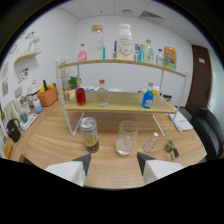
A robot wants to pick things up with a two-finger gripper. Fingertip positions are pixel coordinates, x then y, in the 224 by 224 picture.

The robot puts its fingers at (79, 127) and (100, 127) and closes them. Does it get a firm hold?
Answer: Yes

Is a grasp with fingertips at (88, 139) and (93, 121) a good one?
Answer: No

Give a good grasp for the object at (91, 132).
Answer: [[77, 129], [101, 129]]

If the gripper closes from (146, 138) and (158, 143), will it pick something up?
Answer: Yes

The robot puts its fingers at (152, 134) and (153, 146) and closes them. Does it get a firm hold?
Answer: Yes

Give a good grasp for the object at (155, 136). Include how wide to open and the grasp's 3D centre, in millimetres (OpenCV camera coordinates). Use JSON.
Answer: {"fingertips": [[147, 138], [158, 140]], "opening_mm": 49, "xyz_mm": [159, 105, 301]}

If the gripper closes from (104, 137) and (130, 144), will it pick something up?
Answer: No

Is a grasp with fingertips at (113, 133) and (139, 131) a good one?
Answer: Yes

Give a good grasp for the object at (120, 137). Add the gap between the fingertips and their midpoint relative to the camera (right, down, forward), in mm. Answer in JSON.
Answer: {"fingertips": [[115, 131], [140, 135]], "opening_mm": 84, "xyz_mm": [53, 69, 281]}

